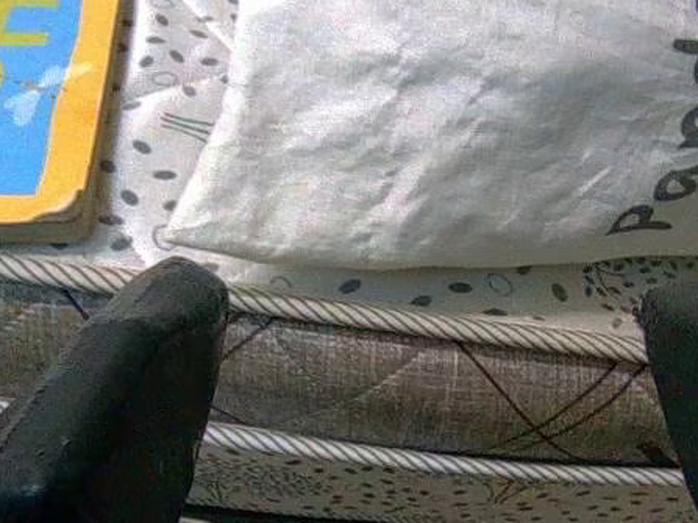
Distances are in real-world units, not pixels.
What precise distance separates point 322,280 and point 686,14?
5.99 inches

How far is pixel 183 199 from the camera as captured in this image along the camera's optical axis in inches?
8.69

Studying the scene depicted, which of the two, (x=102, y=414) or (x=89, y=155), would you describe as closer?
(x=102, y=414)

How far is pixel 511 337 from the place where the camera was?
240mm

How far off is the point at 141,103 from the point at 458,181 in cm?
16.2

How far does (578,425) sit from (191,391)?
0.21 metres

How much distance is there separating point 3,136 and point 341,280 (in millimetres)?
146

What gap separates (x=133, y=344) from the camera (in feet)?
0.23

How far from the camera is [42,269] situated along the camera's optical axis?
236 millimetres

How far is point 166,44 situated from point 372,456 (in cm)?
22.2

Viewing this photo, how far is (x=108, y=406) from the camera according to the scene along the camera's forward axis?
0.06 m

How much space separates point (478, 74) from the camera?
0.20m

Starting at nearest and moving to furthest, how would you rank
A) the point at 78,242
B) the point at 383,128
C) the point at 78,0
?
the point at 383,128 < the point at 78,242 < the point at 78,0

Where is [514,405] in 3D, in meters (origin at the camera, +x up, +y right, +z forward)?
(-0.058, 0.067, 0.251)

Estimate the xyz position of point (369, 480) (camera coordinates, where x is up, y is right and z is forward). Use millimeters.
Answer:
(-111, 11, 320)

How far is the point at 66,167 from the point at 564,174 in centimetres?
18.8

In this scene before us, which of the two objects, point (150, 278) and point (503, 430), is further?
point (503, 430)

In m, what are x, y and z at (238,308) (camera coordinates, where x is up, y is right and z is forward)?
(-0.018, -0.040, 0.237)

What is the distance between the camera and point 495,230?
221mm

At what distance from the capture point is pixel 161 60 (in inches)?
12.34

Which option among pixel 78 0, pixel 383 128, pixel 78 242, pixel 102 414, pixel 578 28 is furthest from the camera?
pixel 78 0

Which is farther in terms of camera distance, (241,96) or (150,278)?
(241,96)

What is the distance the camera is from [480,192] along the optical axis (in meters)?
0.21
